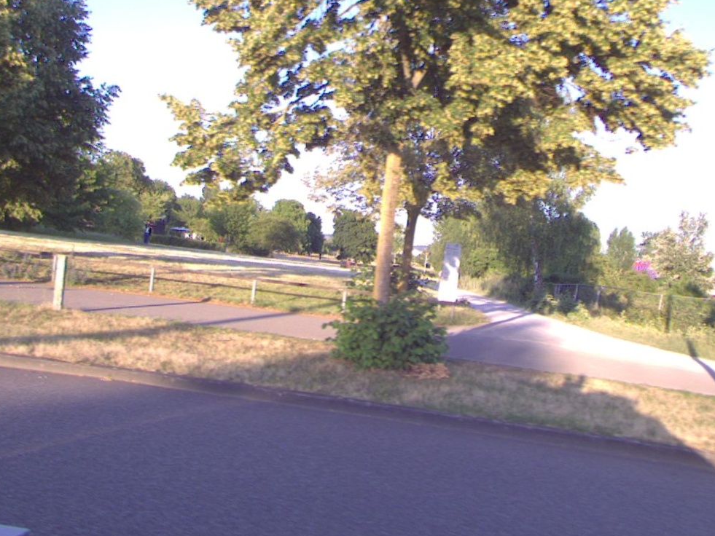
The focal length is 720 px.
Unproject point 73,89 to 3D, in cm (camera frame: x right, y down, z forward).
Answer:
(-698, -422, 1797)

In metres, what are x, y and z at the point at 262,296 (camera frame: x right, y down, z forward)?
(-2.49, 0.73, 18.79)

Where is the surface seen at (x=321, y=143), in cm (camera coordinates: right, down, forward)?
(-55, -183, 1111)

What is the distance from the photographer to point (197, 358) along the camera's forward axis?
923cm

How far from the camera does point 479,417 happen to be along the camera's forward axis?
7.62 meters

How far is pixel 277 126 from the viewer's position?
33.6 feet

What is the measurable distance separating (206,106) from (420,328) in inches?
166

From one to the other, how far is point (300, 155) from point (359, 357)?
9.51ft

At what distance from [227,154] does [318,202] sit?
32.1ft

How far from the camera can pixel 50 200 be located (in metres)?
19.1

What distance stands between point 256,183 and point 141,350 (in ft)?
8.89

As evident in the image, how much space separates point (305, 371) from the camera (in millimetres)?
9355

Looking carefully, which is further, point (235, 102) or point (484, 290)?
point (484, 290)

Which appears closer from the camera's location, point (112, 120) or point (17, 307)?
point (17, 307)

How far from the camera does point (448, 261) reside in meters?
20.1

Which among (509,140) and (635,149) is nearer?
(635,149)

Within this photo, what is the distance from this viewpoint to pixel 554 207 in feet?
119

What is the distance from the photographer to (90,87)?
18548 millimetres

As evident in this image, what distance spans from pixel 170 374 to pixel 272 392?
122cm

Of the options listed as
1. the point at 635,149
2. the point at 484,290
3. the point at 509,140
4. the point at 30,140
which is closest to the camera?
the point at 635,149

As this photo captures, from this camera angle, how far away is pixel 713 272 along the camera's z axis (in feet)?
259

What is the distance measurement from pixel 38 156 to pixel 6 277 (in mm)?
2861

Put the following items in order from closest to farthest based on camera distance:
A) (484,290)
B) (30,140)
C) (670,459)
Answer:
1. (670,459)
2. (30,140)
3. (484,290)
